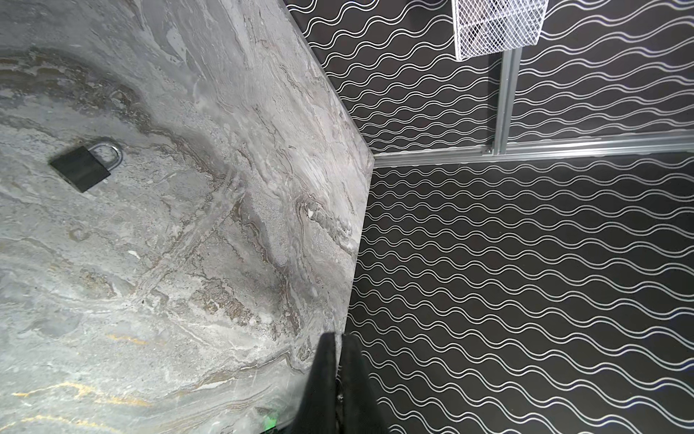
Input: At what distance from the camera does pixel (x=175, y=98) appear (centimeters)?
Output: About 30.7 centimeters
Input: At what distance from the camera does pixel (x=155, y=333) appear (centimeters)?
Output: About 29.4 centimeters
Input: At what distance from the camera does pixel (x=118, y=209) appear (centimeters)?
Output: About 26.1 centimeters
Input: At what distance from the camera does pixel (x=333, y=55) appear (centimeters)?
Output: About 58.8 centimeters
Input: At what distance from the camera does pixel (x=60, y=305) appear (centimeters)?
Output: About 22.6 centimeters
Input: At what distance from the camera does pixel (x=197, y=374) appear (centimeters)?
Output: About 33.9 centimeters
